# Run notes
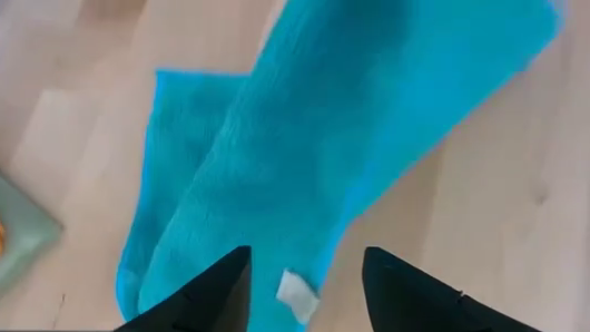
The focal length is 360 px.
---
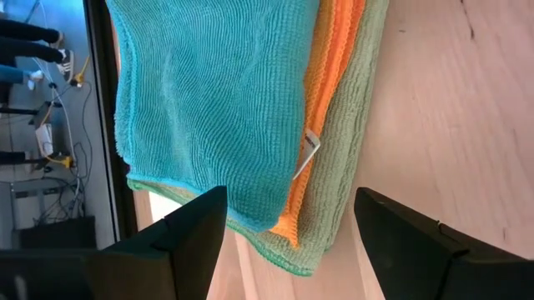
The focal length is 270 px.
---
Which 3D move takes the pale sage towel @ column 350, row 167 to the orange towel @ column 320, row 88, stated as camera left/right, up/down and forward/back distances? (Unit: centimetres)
Left 1.9cm, up 3.9cm, back 1.6cm.

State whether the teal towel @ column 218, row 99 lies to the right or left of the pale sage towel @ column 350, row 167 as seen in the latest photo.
Left.

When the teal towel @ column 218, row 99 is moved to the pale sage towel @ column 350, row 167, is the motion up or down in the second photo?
Down.

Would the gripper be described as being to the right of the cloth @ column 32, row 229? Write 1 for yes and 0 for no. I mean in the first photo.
1

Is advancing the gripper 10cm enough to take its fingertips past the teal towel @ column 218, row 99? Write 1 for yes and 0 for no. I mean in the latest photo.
1

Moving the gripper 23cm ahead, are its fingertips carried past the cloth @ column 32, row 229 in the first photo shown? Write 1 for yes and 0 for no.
1

